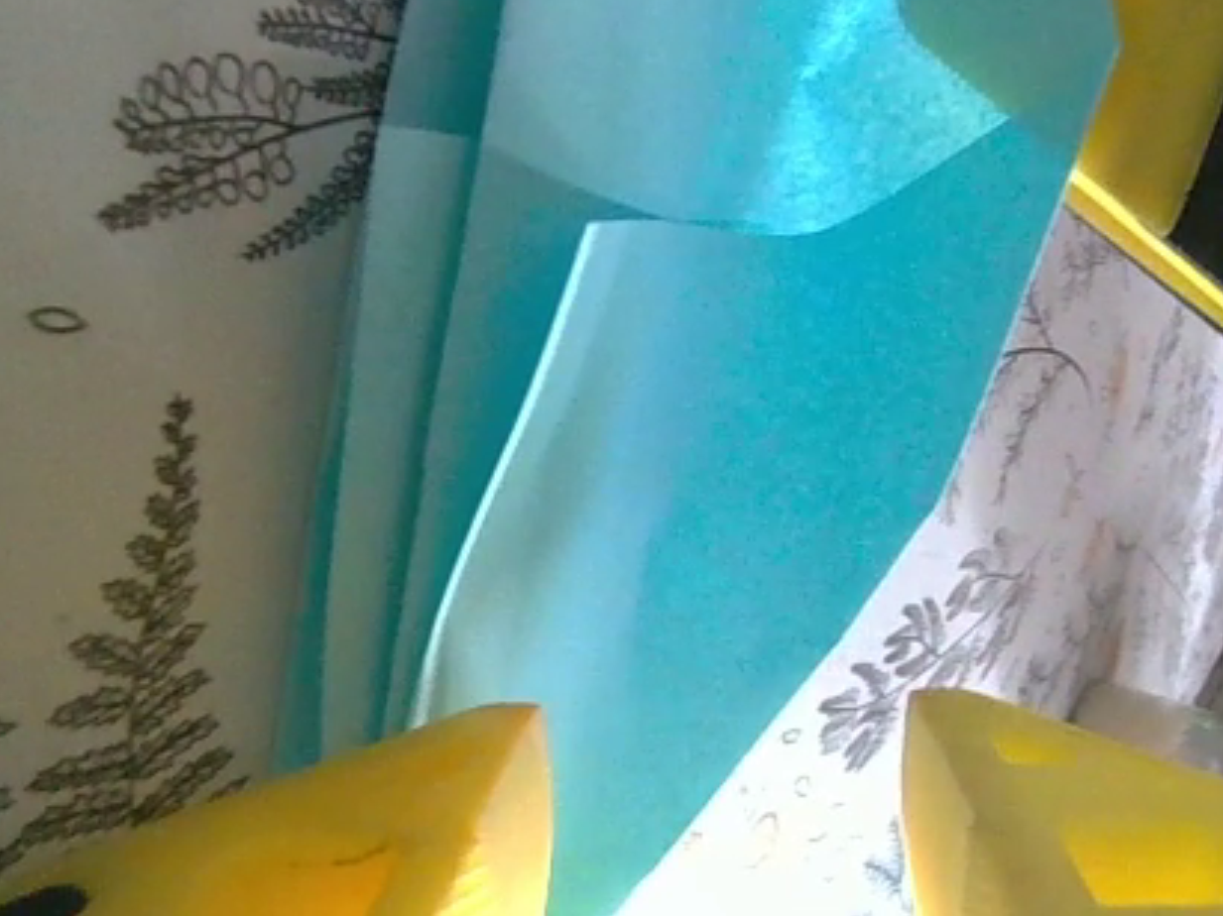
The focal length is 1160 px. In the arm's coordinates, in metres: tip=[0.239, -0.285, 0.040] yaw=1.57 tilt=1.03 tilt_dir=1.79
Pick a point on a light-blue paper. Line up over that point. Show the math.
Light-blue paper: pixel (700, 251)
Where the gripper would land: (527, 679)
Offset right in the image ≈ 0.020 m
Offset up in the image ≈ 0.037 m
Image right, in the arm's axes = (cos(yaw), sin(yaw)) = (cos(1.57), sin(1.57)) = (0.001, 1.000)
Image up, in the arm's axes = (-sin(yaw), cos(yaw)) = (-1.000, 0.001)
Move = offset right × image right + offset up × image up = 0.020 × (0.001, 1.000) + 0.037 × (-1.000, 0.001) = (-0.037, 0.020) m
Target = tip + move = (0.239, -0.285) + (-0.037, 0.020) = (0.202, -0.265) m
Length of the move = √((-0.037)² + 0.020²) = 0.042 m
Lined up to begin with (within 0.02 m)? 0.042 ≥ 0.02, so no
